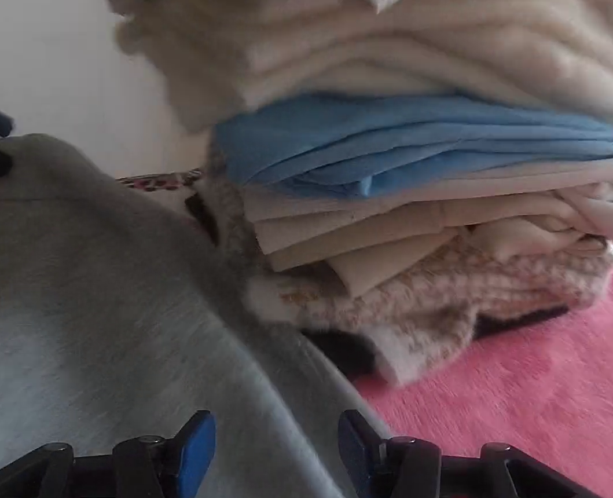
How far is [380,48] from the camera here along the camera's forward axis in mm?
138

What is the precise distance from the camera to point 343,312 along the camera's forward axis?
0.190 m

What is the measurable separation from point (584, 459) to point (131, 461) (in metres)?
0.236

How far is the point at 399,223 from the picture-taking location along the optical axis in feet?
0.587

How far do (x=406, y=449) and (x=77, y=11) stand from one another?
40.63 inches

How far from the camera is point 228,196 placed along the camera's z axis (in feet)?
0.795

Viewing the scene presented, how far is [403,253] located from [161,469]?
0.136m

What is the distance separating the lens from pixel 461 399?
0.681ft

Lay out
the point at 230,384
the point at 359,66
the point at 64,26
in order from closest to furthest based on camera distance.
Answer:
the point at 359,66, the point at 230,384, the point at 64,26

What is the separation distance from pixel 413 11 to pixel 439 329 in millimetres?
155

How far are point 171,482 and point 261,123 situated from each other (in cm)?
11.3

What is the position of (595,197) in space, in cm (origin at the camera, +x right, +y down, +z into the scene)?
(15.4, -3.4, 19.3)

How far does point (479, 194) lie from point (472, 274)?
0.053 meters

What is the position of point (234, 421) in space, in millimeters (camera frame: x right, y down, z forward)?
(-28, 68, 159)

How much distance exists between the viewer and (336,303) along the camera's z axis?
0.615 feet

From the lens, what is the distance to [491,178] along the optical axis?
0.165 meters

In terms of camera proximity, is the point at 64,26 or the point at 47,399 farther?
the point at 64,26

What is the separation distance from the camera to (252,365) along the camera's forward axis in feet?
0.595

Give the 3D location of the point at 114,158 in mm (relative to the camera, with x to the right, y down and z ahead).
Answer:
(-483, -246, 1014)

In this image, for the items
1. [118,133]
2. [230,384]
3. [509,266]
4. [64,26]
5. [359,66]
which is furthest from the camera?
[118,133]

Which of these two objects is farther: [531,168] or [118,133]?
[118,133]

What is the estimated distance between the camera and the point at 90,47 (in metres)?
0.823

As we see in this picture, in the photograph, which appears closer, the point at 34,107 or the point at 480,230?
the point at 480,230
